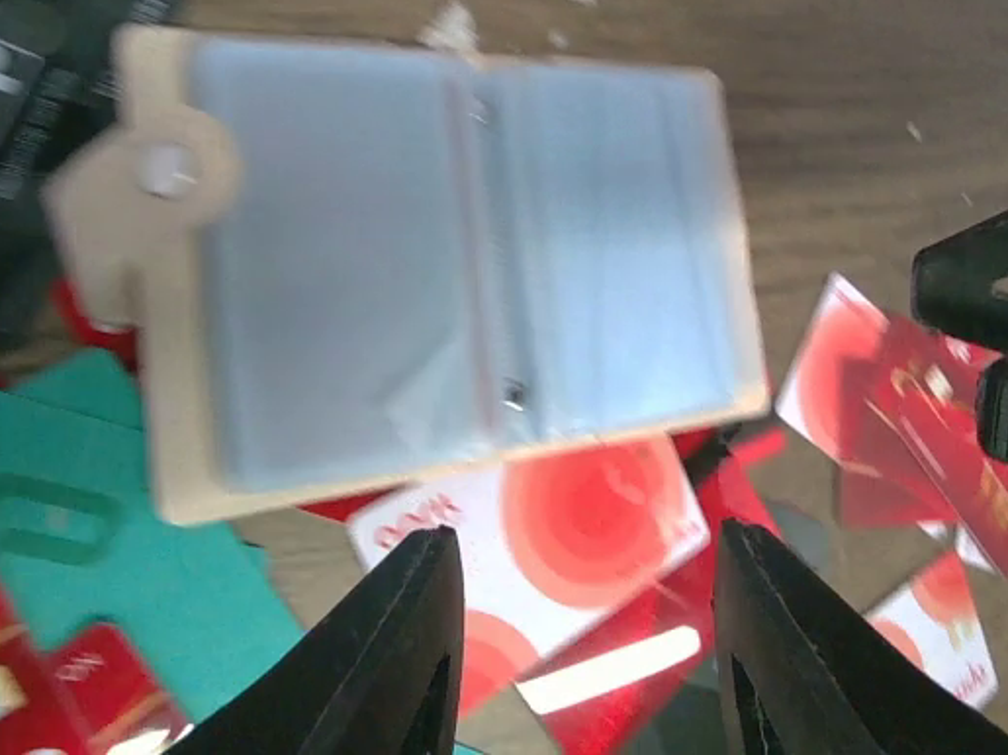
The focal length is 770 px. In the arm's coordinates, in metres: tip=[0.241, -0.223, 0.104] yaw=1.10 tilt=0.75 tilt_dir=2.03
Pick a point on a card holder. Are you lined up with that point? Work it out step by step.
Card holder: at (441, 276)
Spot straight below the gripper: (395, 495)
Offset right in the image: about 0.006 m
Offset up in the image: about 0.049 m
Image right, in the arm's axes = (cos(yaw), sin(yaw)) = (cos(1.10), sin(1.10)) = (0.454, 0.891)
Image up, in the arm's axes = (-sin(yaw), cos(yaw)) = (-0.891, 0.454)
Move = offset right * image right + offset up * image up = 0.006 * (0.454, 0.891) + 0.049 * (-0.891, 0.454) = (-0.041, 0.028) m
Target = tip + move = (0.241, -0.223) + (-0.041, 0.028) = (0.200, -0.195) m
Distance to move = sqrt((-0.041)^2 + 0.028^2) = 0.050 m
Lined up (within 0.02 m)? 0.050 >= 0.02, so no
